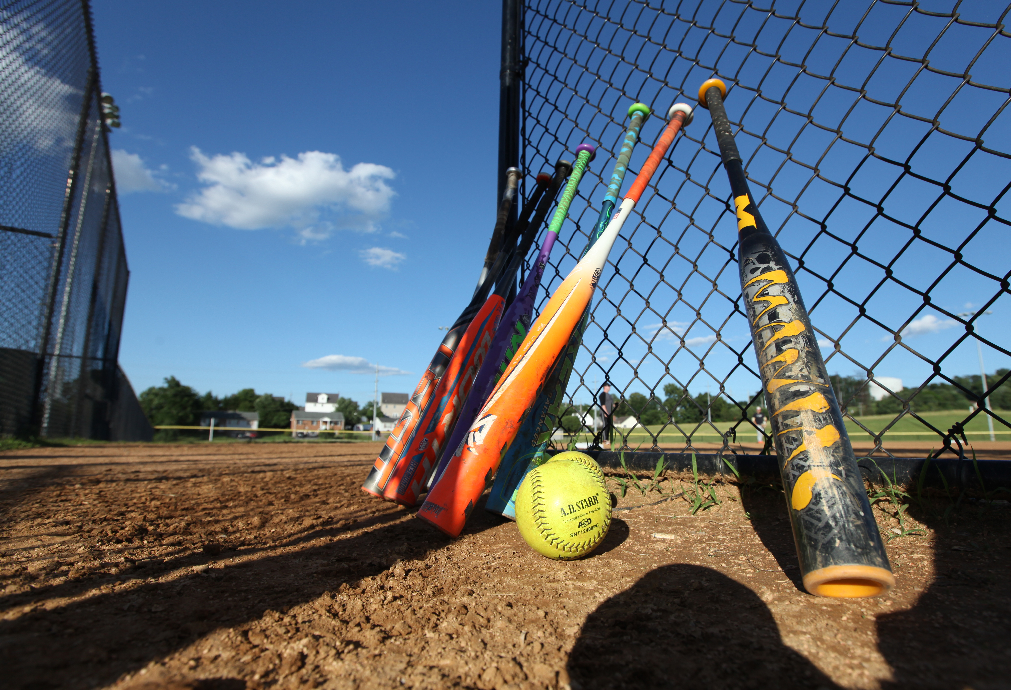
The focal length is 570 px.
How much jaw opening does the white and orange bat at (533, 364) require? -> 6.7 centimeters
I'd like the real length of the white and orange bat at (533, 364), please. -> 85.9 centimeters
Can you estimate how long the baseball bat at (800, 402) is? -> 69.0 centimeters
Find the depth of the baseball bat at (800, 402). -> 74.8 centimeters
